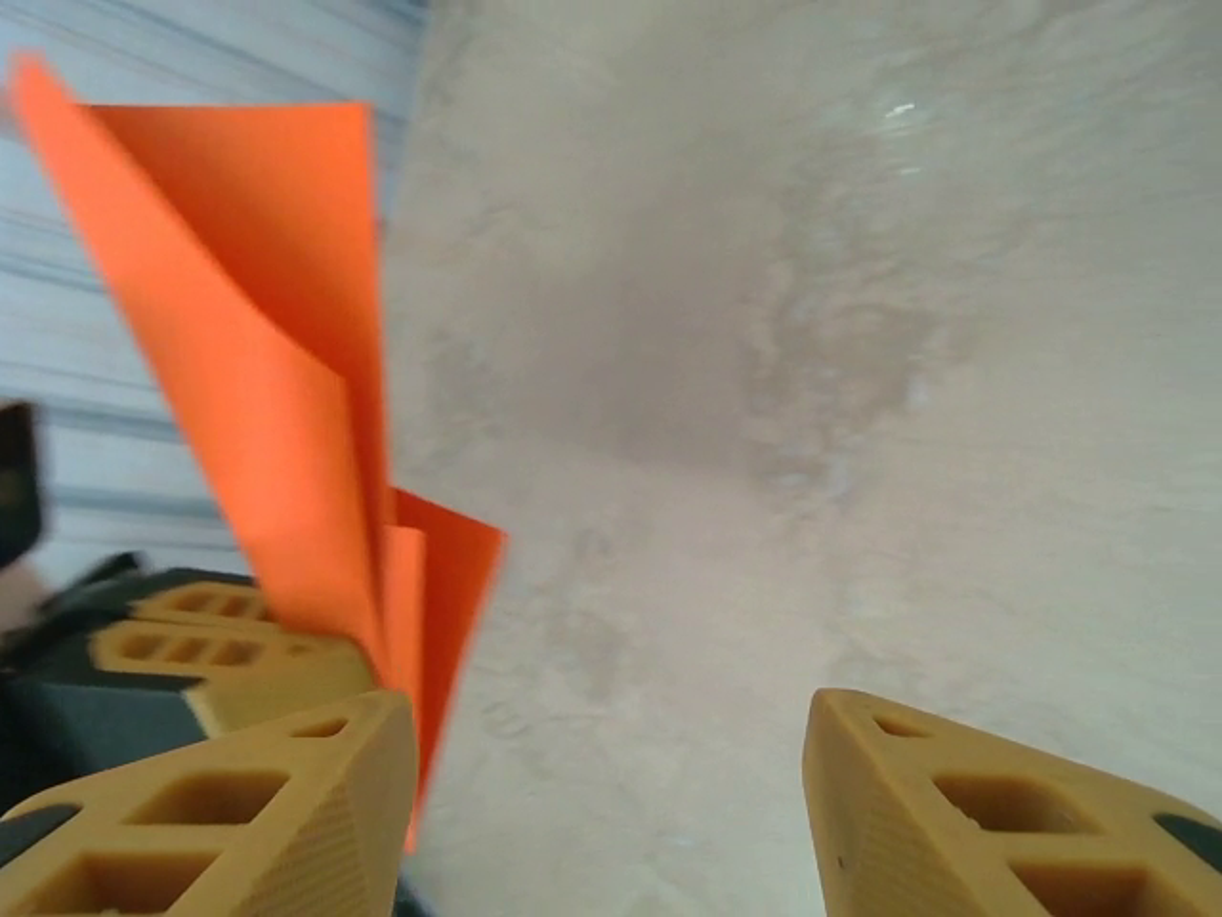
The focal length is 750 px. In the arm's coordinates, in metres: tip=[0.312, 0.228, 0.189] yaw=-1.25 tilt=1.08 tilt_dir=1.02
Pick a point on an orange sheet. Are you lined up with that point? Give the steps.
Orange sheet: at (226, 224)
Where the gripper would land if lowered straight down: (1121, 696)
Error right in the picture: about -0.089 m
Error up in the picture: about 0.100 m
Picture right, in the arm's axes = (cos(yaw), sin(yaw)) = (cos(-1.25), sin(-1.25)) = (0.315, -0.949)
Picture up, in the arm's axes = (-sin(yaw), cos(yaw)) = (0.949, 0.315)
Move = error right * picture right + error up * picture up = -0.089 * (0.315, -0.949) + 0.100 * (0.949, 0.315) = (0.067, 0.116) m
Goal = tip + move = (0.312, 0.228) + (0.067, 0.116) = (0.379, 0.344) m
Length of the move = sqrt(0.067^2 + 0.116^2) = 0.134 m
Lined up (within 0.02 m)? 0.134 >= 0.02, so no
